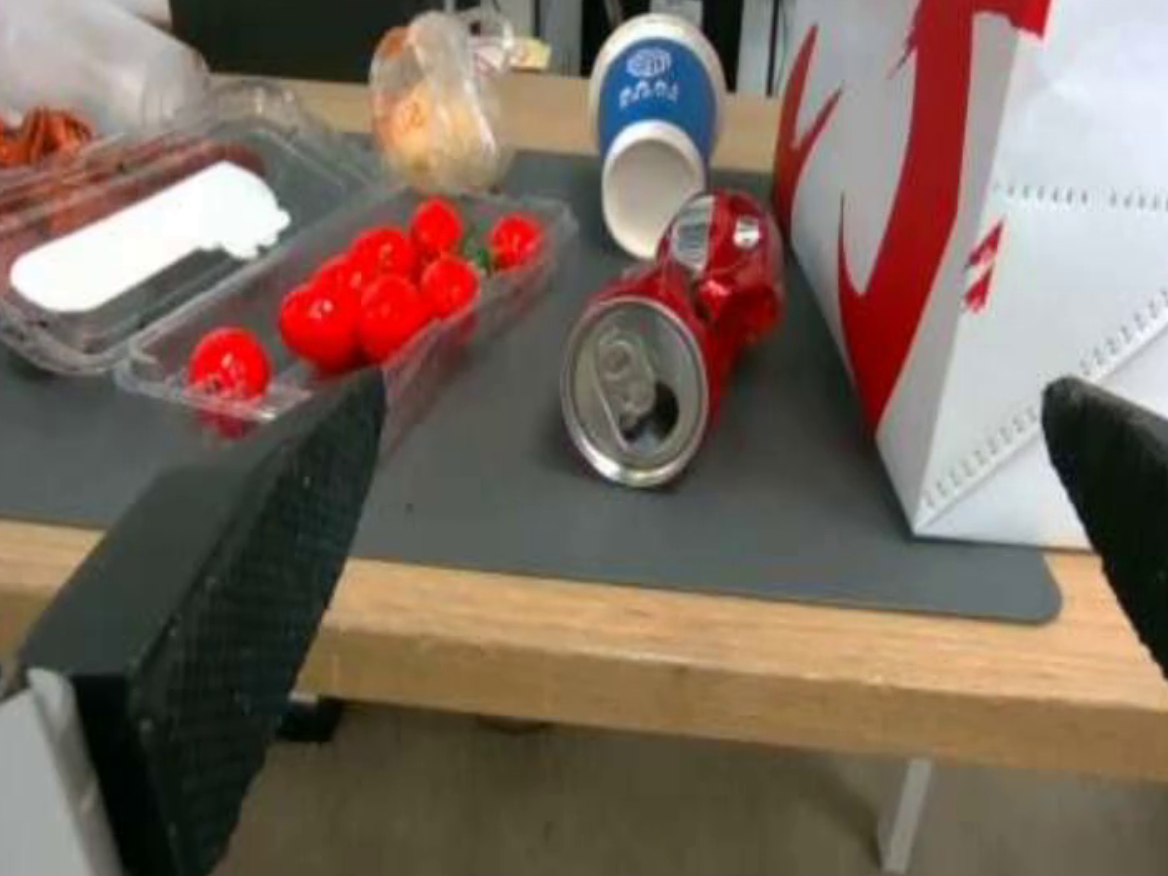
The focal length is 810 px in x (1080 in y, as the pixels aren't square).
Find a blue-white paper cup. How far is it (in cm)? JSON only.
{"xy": [653, 134], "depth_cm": 44.2}
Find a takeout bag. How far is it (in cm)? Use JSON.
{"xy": [1155, 95], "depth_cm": 23.0}
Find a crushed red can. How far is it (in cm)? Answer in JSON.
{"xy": [668, 332], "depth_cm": 28.1}
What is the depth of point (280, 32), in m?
0.73
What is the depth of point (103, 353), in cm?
31.8
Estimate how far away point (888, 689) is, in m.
0.23
